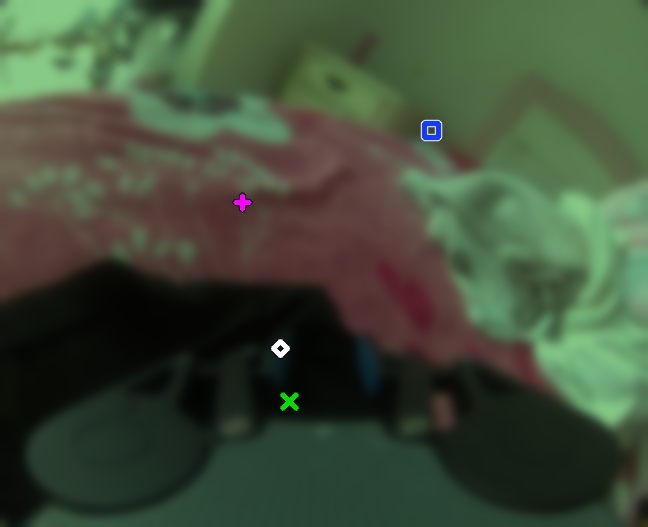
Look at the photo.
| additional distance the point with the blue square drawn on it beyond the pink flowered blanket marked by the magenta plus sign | 90.3 cm |
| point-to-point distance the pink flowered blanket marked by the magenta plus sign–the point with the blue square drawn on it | 115.4 cm |
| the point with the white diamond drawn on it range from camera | 11.3 cm |
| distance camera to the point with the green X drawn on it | 12.7 cm |
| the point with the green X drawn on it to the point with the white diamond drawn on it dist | 3.3 cm |
